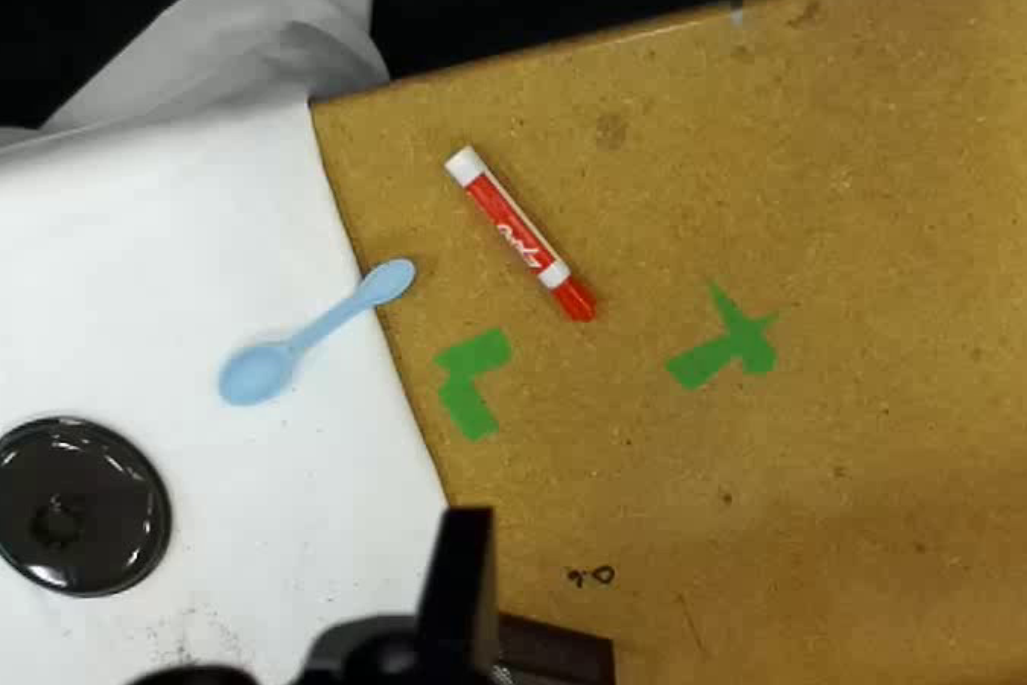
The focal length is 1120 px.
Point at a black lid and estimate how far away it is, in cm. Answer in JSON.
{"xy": [72, 501], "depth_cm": 70.2}
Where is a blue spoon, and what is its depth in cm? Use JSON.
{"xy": [262, 367], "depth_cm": 67.8}
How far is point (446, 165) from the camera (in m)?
0.632
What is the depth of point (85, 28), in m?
1.456
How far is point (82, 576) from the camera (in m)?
0.717
